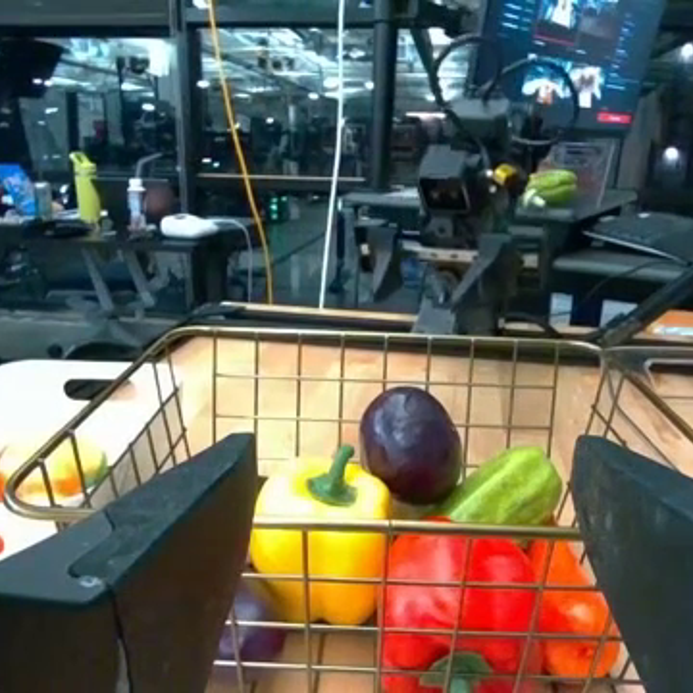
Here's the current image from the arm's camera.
<question>Reading the image from left to right, which do you come to first, the green cucumber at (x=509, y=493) or the yellow pepper at (x=330, y=491)?</question>
<answer>the yellow pepper</answer>
<question>If a robot told to pick up whichever of the yellow pepper at (x=330, y=491) or the green cucumber is on the left grabbed the wrong one, which did it grab?</question>
<answer>the green cucumber</answer>
